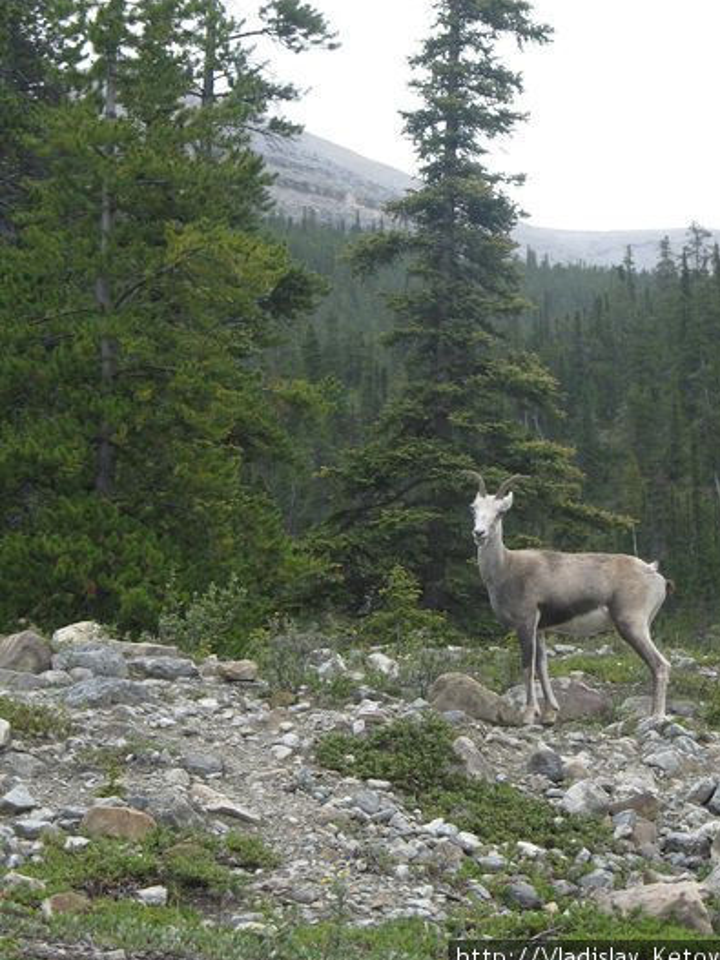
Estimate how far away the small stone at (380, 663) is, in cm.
1137.1
